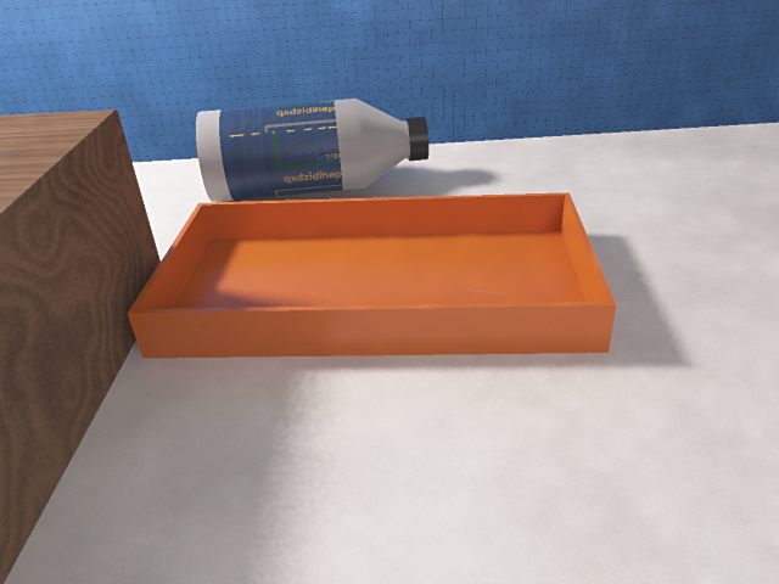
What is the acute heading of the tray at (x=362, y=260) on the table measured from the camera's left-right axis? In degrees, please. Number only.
3
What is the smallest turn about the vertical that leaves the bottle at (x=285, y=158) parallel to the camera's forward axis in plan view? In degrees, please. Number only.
86
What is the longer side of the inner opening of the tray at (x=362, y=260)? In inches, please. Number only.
8.6
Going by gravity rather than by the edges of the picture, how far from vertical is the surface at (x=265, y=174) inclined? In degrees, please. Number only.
7
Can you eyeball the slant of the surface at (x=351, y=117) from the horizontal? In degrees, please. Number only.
34
